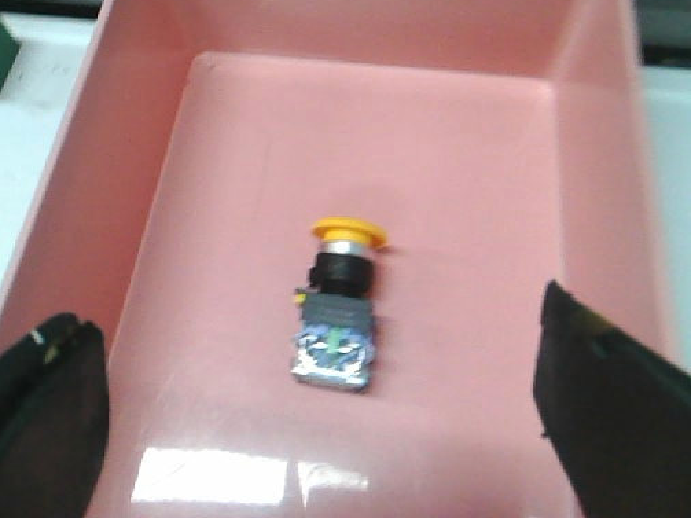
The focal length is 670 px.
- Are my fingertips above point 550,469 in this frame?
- Yes.
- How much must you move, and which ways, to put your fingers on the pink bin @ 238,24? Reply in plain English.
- Travel 0.042 m to the left, 0.014 m up and 0.300 m forward.
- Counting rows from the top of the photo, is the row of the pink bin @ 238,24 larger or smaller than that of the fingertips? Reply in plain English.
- The row number is smaller for the pink bin @ 238,24.
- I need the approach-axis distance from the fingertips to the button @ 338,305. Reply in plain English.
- The button @ 338,305 is 0.171 m ahead.
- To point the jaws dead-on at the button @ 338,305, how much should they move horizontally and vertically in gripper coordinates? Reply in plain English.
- In gripper coordinates, pointing the fingers straight at the button @ 338,305 calls for a shift of 0.012 m to the right and 0.095 m down.
